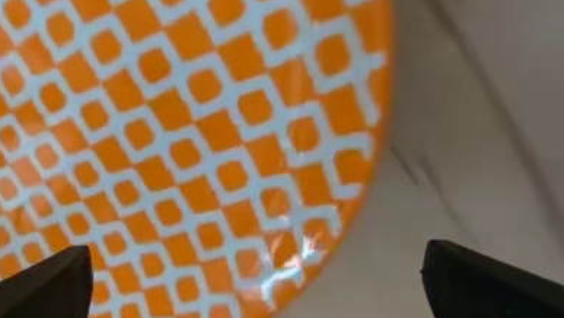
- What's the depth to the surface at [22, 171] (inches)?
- 6.7 inches
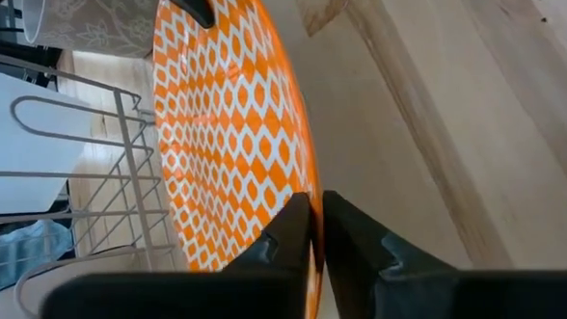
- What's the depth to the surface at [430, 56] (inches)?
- 5.4 inches
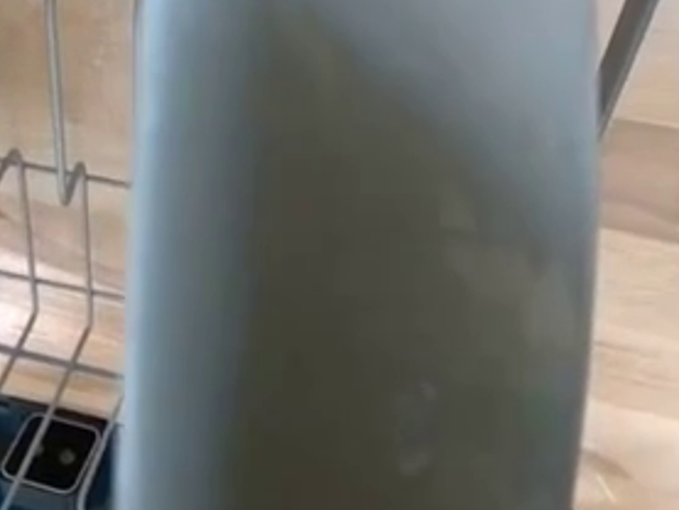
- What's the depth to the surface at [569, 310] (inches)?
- 2.6 inches
